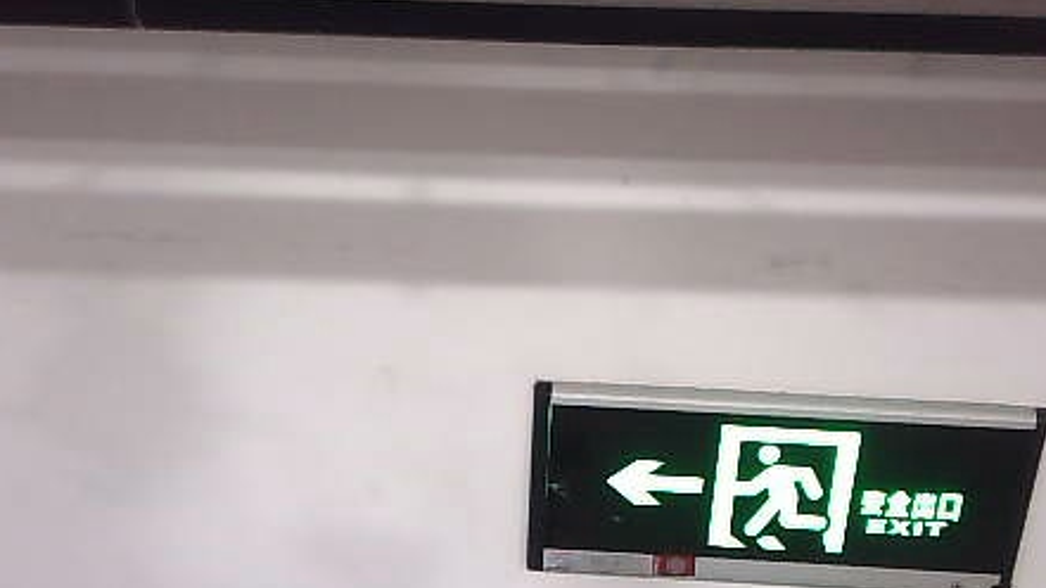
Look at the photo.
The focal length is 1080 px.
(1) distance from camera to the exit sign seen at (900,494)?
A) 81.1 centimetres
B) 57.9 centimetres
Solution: A)
